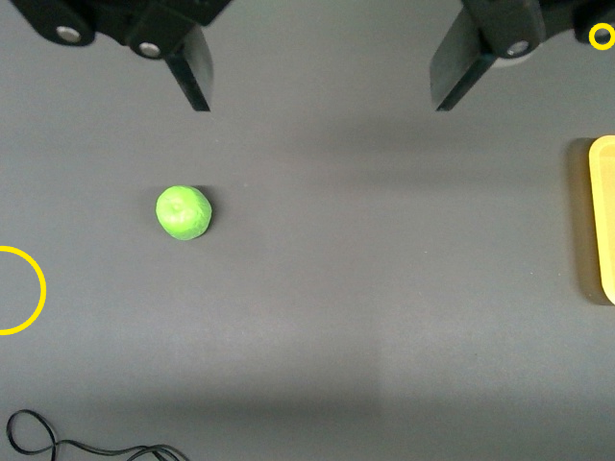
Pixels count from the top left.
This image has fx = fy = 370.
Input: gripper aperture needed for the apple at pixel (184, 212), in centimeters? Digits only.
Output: 7.9
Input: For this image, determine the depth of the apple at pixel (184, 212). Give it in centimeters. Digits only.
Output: 48.7
